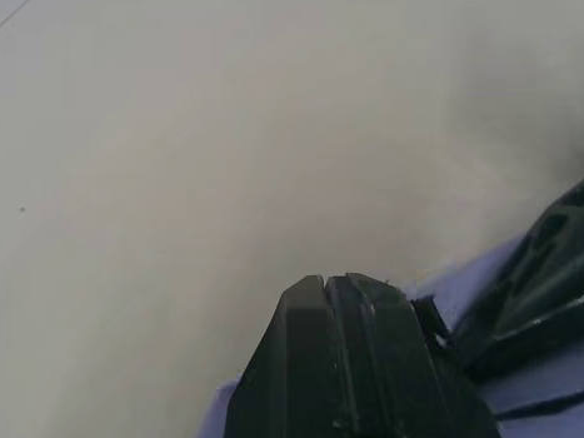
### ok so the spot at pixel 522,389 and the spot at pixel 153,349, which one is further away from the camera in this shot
That would be the spot at pixel 153,349.

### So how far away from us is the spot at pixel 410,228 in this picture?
Depth: 13.0 cm.

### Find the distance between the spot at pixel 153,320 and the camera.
Approximately 12.5 cm.

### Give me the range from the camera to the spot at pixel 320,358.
Maybe 6.4 cm.

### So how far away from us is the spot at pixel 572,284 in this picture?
Around 6.8 cm.

